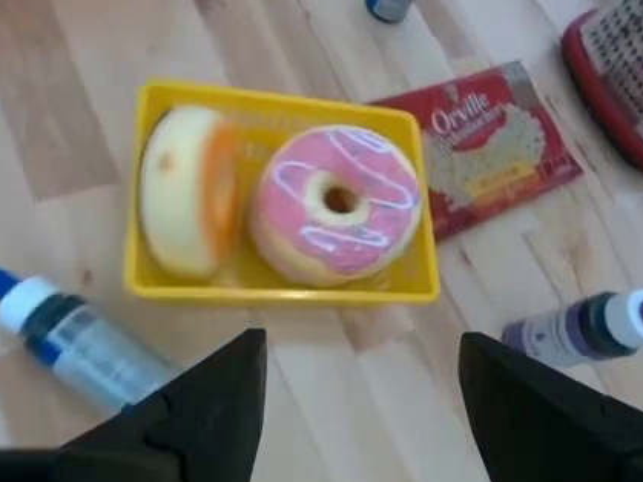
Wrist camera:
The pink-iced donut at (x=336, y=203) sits 16.1 cm from the gripper's fingertips.
